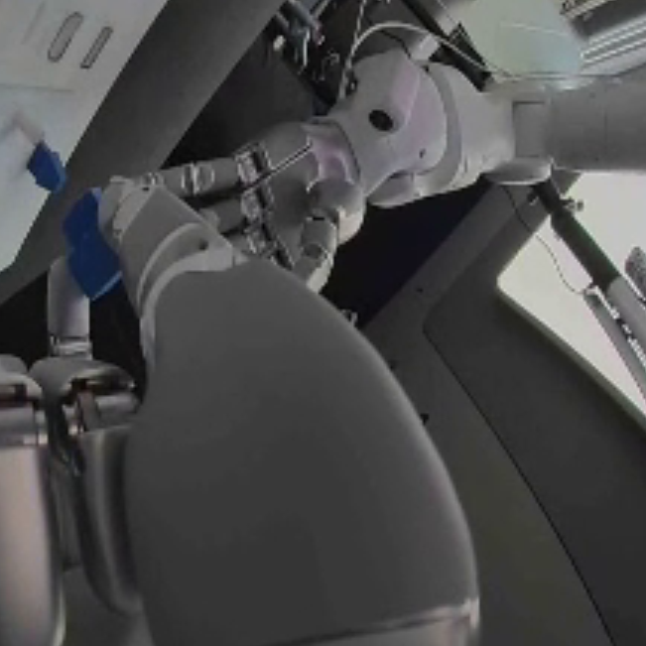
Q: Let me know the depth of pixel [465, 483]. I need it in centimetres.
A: about 195.8 centimetres
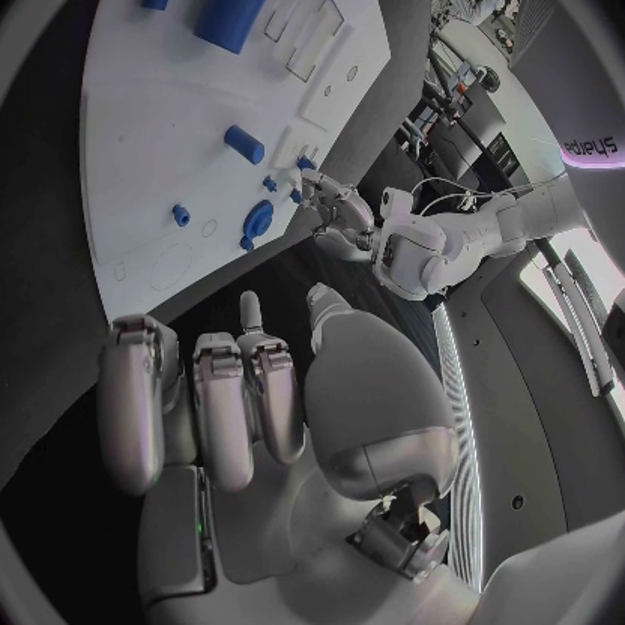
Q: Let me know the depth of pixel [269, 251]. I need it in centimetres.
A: about 49.3 centimetres
